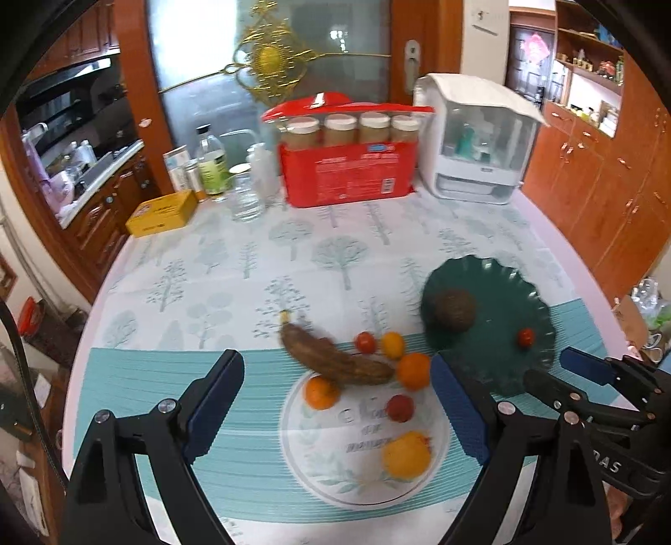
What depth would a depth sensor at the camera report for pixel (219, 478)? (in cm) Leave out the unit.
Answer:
21.9
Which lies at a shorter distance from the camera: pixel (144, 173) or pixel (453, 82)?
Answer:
pixel (453, 82)
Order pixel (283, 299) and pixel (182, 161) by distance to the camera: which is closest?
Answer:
pixel (283, 299)
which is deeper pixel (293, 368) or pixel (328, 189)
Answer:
pixel (328, 189)
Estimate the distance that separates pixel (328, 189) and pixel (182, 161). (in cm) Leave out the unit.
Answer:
41.5
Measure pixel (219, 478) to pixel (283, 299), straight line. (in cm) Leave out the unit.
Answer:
27.3
